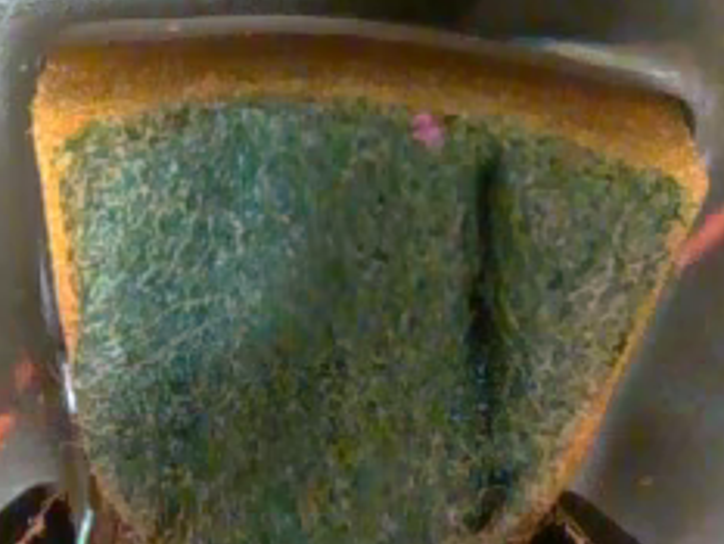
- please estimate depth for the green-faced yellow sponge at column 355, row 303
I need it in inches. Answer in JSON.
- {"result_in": 3.1}
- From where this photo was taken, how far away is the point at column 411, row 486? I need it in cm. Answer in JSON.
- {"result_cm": 8.5}
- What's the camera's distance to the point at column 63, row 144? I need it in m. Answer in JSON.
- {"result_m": 0.077}
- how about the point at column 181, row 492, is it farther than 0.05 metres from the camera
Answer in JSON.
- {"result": true}
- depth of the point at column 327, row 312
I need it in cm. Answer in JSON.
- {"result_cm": 8.0}
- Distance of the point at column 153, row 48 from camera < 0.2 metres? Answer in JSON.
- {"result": true}
